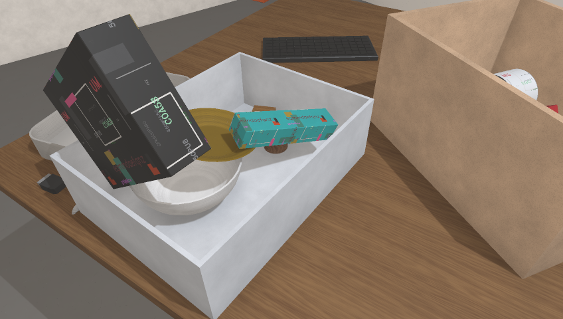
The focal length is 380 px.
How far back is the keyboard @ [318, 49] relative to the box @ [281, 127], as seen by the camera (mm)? It's 421 millimeters deeper.
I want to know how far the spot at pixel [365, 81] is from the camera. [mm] Close to 910 millimeters.
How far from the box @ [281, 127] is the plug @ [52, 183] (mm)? approx 400 millimeters
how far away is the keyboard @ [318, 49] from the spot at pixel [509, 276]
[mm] Roughly 699 millimeters.
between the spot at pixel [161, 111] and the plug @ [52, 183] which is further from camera I think the plug @ [52, 183].
